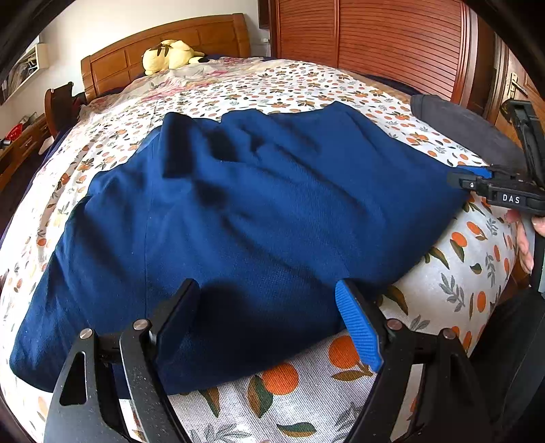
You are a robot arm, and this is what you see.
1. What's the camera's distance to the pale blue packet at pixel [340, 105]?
I can't answer that: there isn't a pale blue packet in the photo.
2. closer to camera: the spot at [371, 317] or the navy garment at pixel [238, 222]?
the spot at [371, 317]
